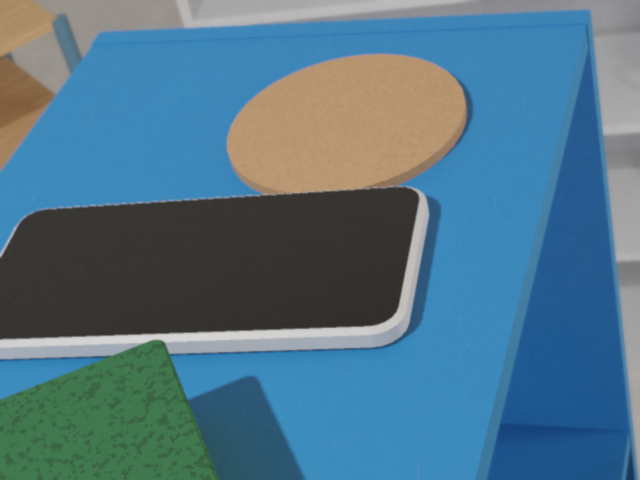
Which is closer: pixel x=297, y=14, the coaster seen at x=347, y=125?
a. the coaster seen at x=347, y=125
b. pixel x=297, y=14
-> a.
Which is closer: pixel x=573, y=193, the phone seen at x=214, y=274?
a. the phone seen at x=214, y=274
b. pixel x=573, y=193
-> a.
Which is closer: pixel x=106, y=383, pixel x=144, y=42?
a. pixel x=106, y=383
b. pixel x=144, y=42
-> a.
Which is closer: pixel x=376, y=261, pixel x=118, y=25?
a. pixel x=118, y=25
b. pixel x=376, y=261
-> b.
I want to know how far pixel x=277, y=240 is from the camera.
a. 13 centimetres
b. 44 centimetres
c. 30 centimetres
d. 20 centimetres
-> b.
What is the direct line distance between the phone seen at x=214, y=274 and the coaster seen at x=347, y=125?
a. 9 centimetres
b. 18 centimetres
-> a.
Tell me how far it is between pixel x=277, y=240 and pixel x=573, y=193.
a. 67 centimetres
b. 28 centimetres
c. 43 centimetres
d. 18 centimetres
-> d.
